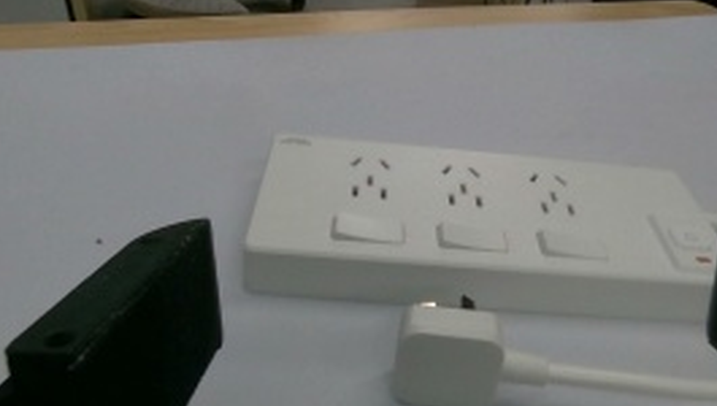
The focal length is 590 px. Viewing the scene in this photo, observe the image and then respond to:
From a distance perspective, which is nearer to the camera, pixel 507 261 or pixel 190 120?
pixel 507 261

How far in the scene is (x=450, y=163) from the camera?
0.948 feet

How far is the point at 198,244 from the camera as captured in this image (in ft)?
0.305

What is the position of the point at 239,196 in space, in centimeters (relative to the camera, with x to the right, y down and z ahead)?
(-5.8, -0.3, 29.4)

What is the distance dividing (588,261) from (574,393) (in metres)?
0.056

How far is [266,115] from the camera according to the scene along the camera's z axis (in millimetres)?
356

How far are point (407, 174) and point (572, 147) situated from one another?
139 millimetres

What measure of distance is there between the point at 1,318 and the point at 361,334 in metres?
0.134

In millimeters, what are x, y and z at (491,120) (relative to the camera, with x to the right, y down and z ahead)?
(86, -53, 377)

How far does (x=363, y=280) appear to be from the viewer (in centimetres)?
23.8

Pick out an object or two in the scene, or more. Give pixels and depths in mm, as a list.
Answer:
- strip (477, 223): 255 mm

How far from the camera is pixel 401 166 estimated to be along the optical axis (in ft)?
0.927

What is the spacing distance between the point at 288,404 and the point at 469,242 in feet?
0.316

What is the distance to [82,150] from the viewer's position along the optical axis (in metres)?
0.315

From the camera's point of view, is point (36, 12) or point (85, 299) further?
point (36, 12)

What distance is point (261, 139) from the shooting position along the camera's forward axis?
1.105 feet

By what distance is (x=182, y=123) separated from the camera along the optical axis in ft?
1.125

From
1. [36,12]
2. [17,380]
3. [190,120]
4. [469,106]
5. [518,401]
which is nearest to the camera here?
[17,380]
